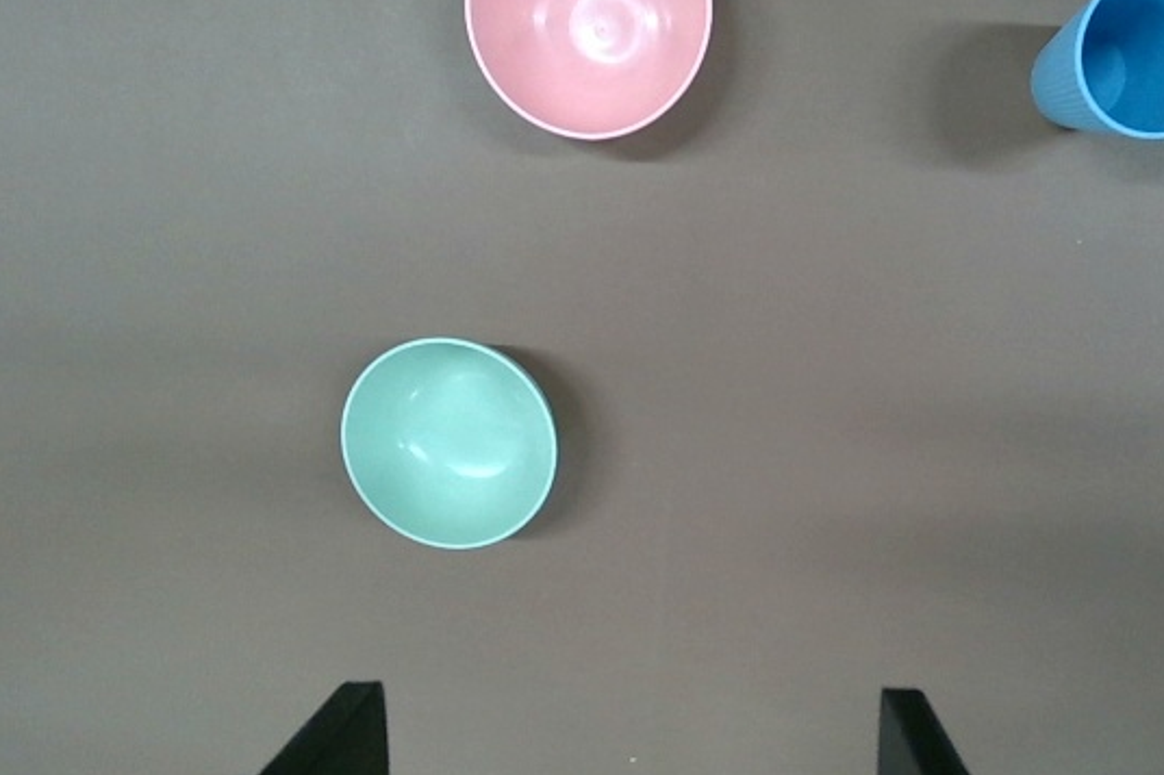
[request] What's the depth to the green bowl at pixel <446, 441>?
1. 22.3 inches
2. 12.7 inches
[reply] 1
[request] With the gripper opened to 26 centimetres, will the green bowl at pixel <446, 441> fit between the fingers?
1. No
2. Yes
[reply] 2
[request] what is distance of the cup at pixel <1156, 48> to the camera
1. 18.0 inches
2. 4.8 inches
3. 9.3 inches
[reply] 1
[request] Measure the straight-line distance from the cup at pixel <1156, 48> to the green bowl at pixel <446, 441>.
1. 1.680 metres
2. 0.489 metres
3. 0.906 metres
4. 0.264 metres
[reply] 2
